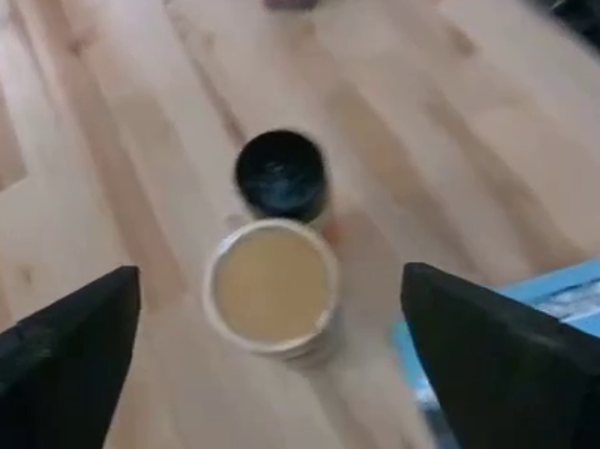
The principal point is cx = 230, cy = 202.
With axes x right, y up, z backward, give the vector in m that goes from the camera to the tan cylinder. -> (0.017, -0.036, -0.205)
